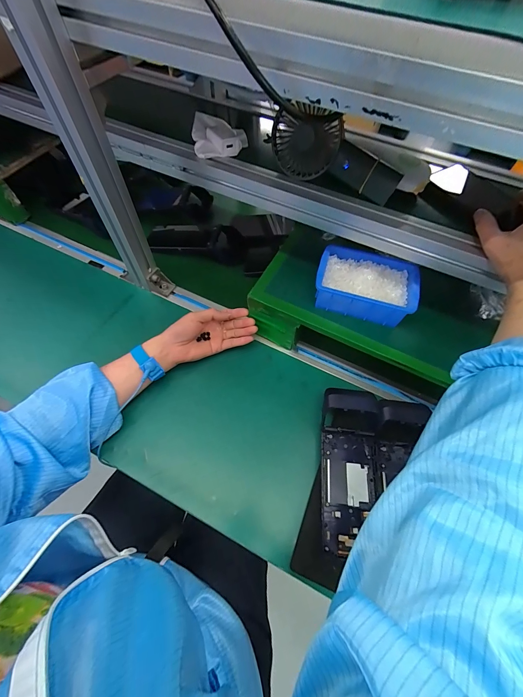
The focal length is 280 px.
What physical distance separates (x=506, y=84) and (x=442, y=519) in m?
0.296

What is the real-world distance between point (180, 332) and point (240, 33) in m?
0.350

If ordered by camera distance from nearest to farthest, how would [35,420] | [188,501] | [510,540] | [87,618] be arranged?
[510,540], [87,618], [35,420], [188,501]

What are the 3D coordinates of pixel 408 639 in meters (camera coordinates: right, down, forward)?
(0.078, 0.154, 0.151)

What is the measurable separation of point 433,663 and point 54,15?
1.847 ft

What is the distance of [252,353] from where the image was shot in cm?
51.4

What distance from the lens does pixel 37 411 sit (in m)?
0.391

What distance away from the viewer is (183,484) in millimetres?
469

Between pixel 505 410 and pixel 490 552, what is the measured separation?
0.352 feet

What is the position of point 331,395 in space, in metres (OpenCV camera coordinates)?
(0.106, 0.072, 0.433)

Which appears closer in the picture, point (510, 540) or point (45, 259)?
point (510, 540)

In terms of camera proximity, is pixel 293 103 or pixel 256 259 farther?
pixel 256 259

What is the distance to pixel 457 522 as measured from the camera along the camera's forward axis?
0.634ft

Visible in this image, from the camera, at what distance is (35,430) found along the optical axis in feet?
1.250

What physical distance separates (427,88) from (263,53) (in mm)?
129

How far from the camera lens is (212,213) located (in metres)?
0.682

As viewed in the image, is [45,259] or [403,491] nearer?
[403,491]

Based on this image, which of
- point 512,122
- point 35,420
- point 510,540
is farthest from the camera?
point 35,420

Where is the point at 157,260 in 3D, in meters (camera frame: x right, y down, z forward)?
(-0.232, -0.198, 0.637)

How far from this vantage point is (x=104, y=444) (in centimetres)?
43.3

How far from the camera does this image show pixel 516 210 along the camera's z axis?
1.293 ft

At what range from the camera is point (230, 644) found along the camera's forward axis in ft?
1.328

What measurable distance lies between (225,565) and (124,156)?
73.8 cm
